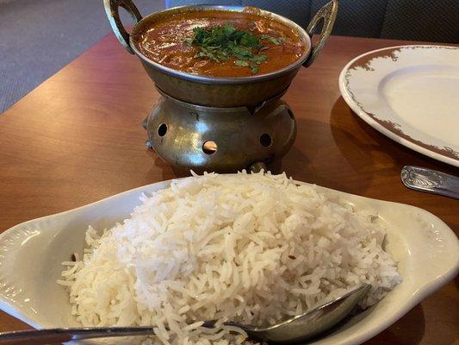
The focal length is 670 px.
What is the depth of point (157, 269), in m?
0.424
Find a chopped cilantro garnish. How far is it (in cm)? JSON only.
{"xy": [230, 45], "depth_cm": 52.3}
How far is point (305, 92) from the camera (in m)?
0.685
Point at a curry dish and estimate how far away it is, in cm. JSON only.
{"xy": [221, 44], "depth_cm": 52.2}
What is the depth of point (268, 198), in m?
0.448
